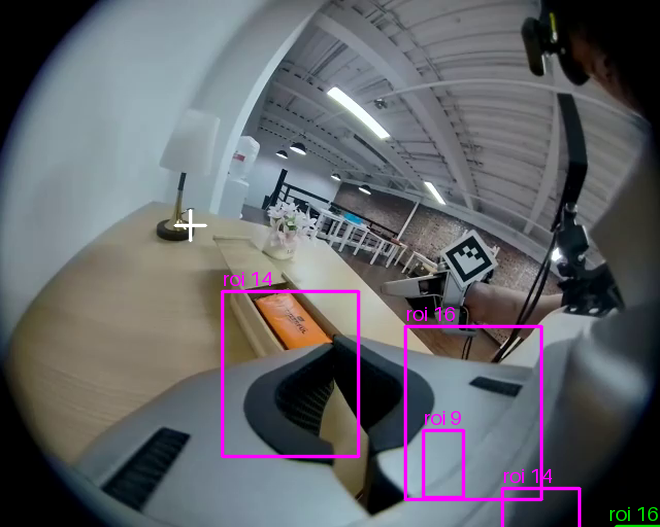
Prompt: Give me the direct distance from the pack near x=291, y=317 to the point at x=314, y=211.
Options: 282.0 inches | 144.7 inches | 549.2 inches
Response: 144.7 inches

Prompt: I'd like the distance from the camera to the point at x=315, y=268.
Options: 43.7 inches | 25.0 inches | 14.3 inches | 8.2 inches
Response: 25.0 inches

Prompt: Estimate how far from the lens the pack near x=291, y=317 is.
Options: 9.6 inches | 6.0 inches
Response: 9.6 inches

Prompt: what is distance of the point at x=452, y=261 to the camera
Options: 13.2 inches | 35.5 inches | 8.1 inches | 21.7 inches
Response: 8.1 inches

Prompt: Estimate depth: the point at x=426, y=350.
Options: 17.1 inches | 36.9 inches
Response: 17.1 inches

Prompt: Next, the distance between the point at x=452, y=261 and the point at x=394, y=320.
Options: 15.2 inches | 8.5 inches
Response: 15.2 inches

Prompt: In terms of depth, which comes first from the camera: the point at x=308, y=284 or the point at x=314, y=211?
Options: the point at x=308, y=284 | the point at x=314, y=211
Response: the point at x=308, y=284

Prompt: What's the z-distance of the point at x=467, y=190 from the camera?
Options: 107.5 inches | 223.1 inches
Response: 107.5 inches

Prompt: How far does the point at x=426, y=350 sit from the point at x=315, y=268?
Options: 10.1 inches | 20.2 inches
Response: 20.2 inches

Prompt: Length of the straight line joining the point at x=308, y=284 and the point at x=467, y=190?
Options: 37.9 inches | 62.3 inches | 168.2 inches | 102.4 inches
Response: 168.2 inches

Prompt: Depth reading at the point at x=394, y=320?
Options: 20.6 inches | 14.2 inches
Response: 20.6 inches

